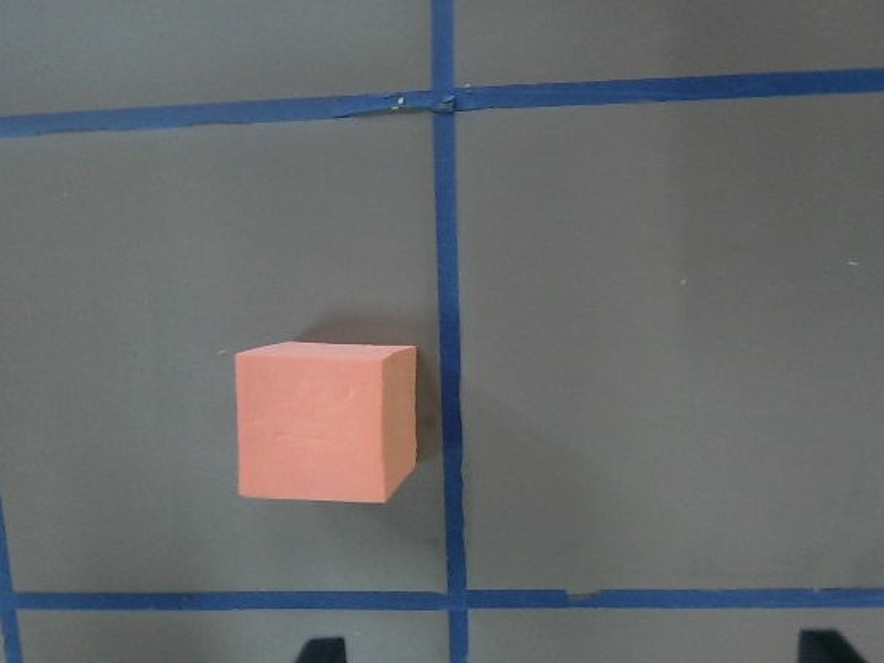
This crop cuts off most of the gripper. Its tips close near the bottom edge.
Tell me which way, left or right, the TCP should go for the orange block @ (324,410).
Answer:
Left
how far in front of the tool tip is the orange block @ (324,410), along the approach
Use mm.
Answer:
135 mm
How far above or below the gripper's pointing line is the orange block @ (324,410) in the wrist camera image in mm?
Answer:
Up 34 mm
